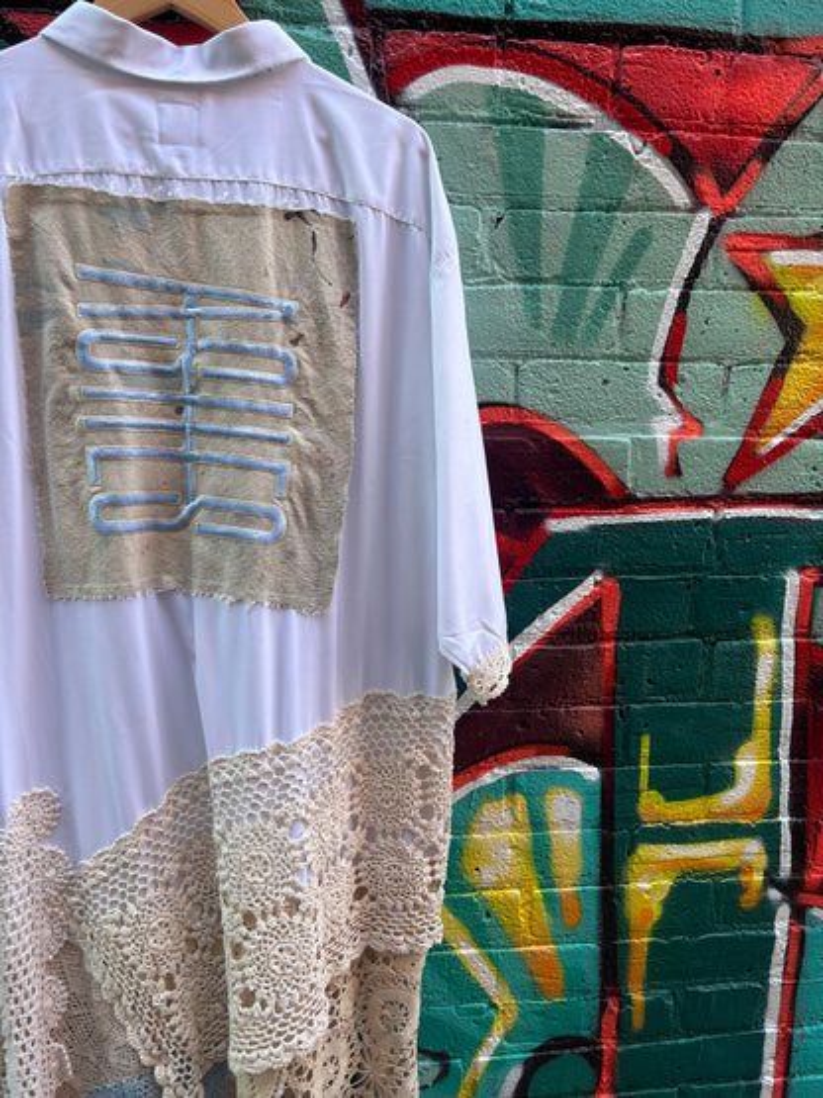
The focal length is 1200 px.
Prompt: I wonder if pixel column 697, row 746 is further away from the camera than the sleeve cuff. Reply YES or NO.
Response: YES.

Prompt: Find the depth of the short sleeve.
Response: 0.818 meters.

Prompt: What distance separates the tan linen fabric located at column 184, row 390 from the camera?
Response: 0.813 meters.

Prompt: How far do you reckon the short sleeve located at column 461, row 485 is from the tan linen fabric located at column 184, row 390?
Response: 0.199 meters.

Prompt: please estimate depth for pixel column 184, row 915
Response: 0.841 meters.

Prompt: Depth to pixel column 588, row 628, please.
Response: 1.122 meters.

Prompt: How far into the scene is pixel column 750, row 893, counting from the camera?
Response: 1.195 meters.

